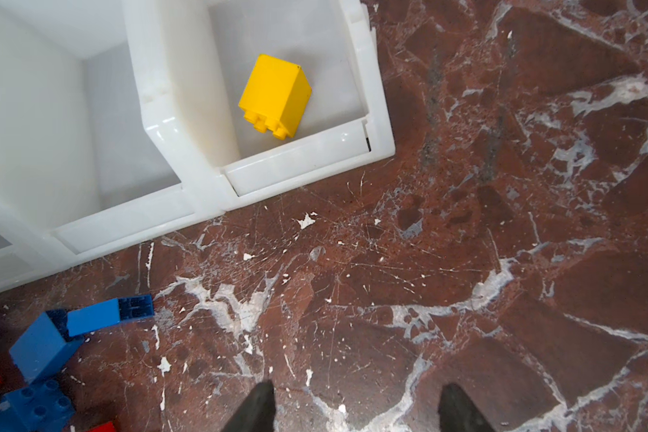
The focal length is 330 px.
Prompt: Would moving the gripper 68 millimetres in its pointing direction leave it still before the white three-bay bin located at (301, 163)?
Options: Yes | No
Response: Yes

Prompt: Homework: given the wrist camera view, must the robot's hand move up or down to point directly at the white three-bay bin located at (301, 163)?
Options: down | up
Response: up

Prompt: how much do we shift the wrist sideways to center the fingers on the white three-bay bin located at (301, 163)
Options: 30 millimetres left | 30 millimetres right
Response: 30 millimetres left

